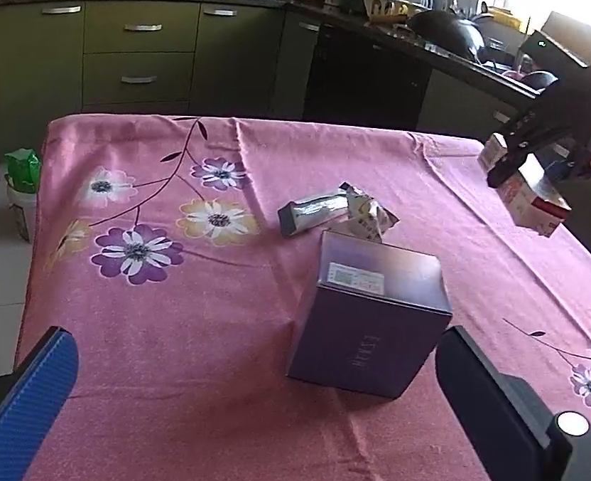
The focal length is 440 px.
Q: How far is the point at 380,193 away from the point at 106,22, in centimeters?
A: About 143.4 cm apart.
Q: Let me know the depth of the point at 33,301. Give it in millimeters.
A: Estimated at 270 mm.
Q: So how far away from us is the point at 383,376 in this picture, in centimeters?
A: I'd estimate 24.8 cm.
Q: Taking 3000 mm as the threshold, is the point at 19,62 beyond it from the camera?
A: No
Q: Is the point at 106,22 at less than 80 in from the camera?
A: Yes
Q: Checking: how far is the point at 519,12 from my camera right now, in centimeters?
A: I'd estimate 140.3 cm.
